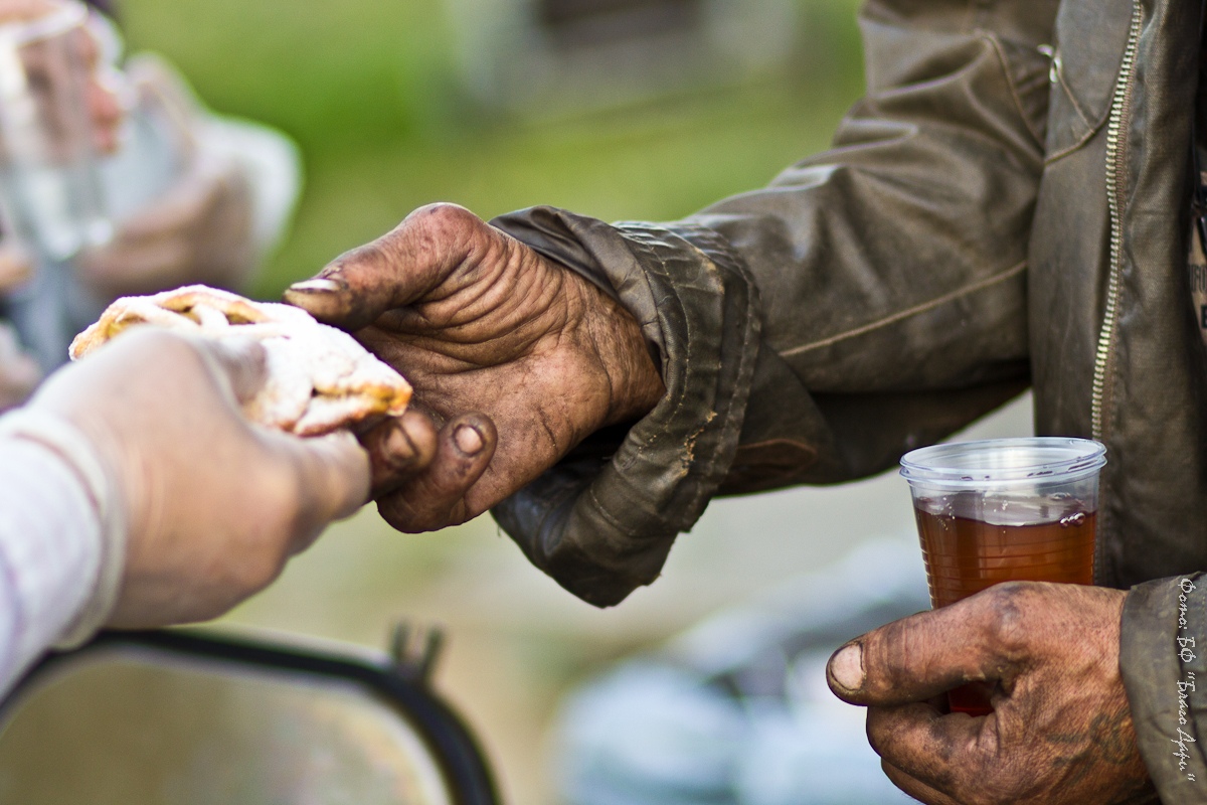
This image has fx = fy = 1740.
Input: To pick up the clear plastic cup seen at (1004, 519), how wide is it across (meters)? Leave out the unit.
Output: 0.075
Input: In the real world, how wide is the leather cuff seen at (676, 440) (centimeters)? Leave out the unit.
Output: 14.6
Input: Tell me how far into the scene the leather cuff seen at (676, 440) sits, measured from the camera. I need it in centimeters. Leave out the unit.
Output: 65.4
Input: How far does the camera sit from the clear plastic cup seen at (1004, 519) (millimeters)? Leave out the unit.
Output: 587
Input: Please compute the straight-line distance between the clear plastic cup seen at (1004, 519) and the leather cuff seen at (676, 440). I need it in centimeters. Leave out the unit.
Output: 12.9
